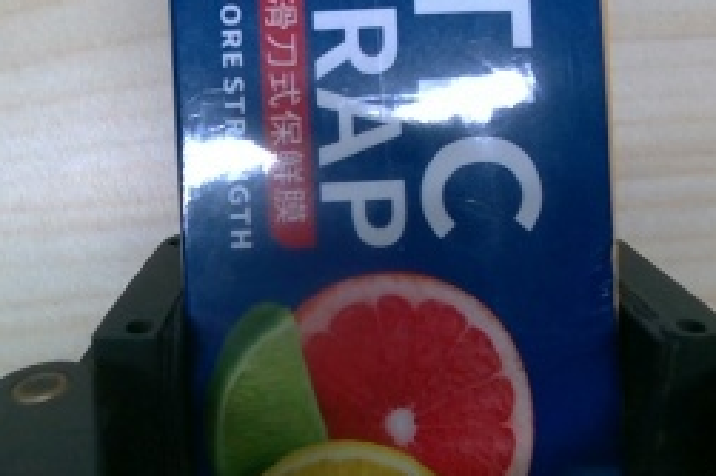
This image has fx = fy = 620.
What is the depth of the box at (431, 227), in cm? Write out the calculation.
True size ~ 5.4 cm
Opposite edges: (184, 238), (611, 220)
Size in pixels = sqrt((611 - 184)**2 + (238 - 220)**2) = 427 px
Distance = focal length * true size / size in pixels = 620 * 5.4 / 427 = 7.8 cm
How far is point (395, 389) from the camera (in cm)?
7.5
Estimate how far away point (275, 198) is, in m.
0.078
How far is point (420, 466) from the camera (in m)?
0.074
